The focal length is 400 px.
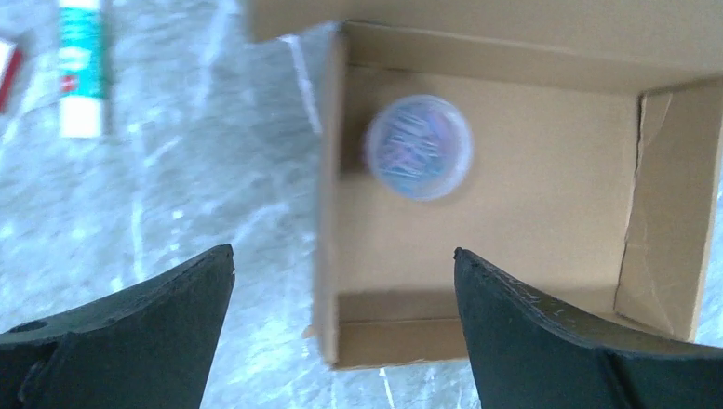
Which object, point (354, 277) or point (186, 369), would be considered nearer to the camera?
point (186, 369)

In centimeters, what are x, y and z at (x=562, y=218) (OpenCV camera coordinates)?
(15.9, 1.1, 31.7)

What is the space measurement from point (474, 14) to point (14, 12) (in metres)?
0.250

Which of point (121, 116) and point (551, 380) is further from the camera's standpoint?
point (121, 116)

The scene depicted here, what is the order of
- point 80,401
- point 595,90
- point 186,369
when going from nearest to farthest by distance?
point 80,401 < point 186,369 < point 595,90

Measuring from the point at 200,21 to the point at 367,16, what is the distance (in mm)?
113

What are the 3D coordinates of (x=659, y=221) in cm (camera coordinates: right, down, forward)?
(22.8, 1.3, 30.6)

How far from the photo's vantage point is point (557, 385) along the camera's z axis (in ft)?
0.236

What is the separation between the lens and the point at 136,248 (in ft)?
0.807

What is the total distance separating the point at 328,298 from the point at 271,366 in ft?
0.316

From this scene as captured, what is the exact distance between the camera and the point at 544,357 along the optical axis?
0.077 m

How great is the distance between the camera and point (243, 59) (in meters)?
0.253

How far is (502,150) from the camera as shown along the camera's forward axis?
29.8 cm

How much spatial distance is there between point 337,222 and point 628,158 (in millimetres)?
248

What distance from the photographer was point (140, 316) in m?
0.085

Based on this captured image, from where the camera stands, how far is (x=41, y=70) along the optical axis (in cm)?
22.6

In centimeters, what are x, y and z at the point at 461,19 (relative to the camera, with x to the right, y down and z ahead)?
(5.1, -9.4, 20.4)

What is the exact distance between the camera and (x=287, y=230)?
26.8 centimetres

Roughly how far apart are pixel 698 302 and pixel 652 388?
0.303 m

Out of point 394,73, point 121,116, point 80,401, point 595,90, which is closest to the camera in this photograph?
point 80,401

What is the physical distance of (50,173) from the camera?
231mm

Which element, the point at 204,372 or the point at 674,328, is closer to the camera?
the point at 204,372

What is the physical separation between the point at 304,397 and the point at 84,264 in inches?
6.58
